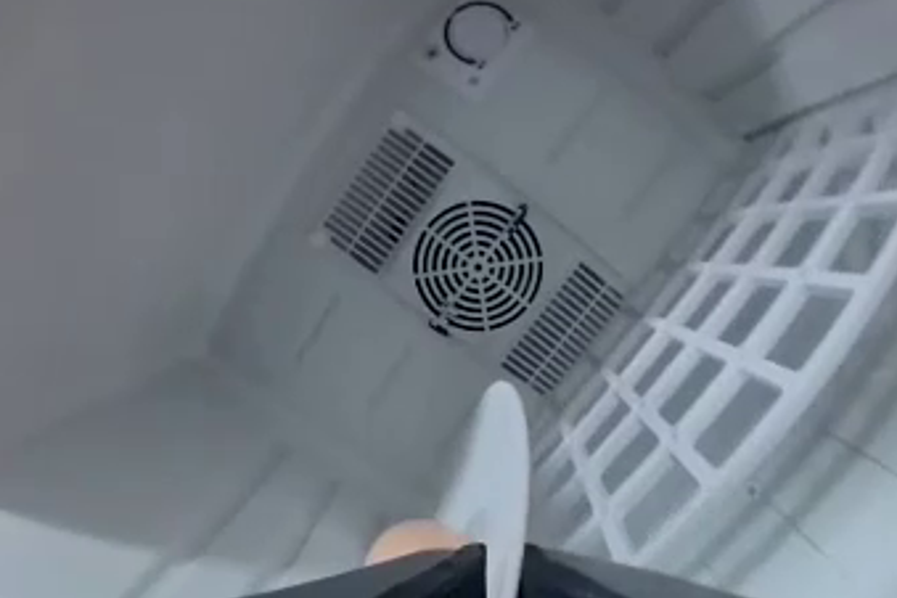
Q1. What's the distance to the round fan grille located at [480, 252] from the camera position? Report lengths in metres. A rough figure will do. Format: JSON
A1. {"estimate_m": 0.24}

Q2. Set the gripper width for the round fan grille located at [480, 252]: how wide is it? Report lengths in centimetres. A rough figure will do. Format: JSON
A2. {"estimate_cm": 8}

